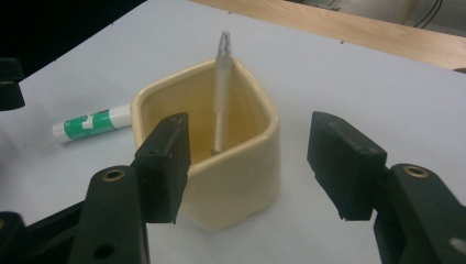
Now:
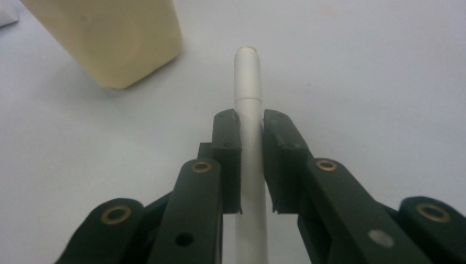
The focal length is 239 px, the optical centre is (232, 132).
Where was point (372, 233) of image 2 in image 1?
on the gripper
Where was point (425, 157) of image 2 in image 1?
out of view
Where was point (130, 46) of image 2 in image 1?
[233, 209]
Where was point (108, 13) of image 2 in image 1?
[224, 197]
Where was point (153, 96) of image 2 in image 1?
[242, 242]
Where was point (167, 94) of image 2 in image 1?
[256, 244]
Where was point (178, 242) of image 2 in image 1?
on the gripper
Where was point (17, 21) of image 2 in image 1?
hidden
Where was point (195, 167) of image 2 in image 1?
on the gripper
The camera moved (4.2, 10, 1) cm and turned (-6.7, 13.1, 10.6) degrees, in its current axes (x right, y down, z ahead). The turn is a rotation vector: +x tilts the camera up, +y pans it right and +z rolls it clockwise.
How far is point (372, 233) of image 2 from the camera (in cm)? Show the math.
In image 1: it moves with the camera, so can't triangulate
Depth by eye ≈ 5.1 cm
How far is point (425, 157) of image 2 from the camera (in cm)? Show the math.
In image 1: out of view, so can't triangulate
Depth by eye ≈ 16.2 cm
